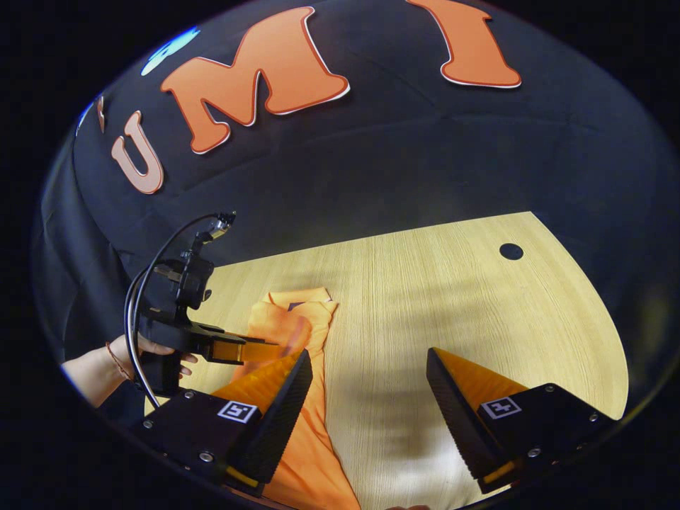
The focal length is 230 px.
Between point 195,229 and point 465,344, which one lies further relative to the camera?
point 195,229

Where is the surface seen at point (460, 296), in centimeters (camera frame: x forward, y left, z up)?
(34.8, -20.7, -8.1)

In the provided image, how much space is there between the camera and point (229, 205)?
0.51 m

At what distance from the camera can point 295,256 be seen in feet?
2.03

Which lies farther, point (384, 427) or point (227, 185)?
point (227, 185)

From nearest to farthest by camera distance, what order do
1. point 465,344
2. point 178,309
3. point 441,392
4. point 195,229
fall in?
point 441,392 → point 178,309 → point 465,344 → point 195,229

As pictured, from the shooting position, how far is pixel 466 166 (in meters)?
0.37

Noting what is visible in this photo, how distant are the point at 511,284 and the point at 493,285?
38 mm

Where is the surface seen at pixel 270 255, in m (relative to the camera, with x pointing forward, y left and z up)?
(0.662, 0.211, 0.000)

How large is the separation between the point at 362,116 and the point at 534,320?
48.3 centimetres

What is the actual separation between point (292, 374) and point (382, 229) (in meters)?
0.48

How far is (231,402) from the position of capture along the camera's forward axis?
0.07 meters

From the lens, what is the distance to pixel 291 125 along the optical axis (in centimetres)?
34.5

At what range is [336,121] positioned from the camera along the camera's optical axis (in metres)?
0.34

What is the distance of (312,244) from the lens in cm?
60.9

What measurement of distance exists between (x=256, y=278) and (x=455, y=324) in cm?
50.9

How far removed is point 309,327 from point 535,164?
614mm

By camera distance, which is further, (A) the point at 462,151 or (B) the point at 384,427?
(A) the point at 462,151

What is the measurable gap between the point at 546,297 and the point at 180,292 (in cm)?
54.1

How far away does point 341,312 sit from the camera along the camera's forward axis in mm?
416

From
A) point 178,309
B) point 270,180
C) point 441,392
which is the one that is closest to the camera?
point 441,392

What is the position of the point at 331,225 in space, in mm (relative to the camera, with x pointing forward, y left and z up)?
(549, 22, 81)

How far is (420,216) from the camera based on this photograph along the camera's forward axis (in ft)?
1.63
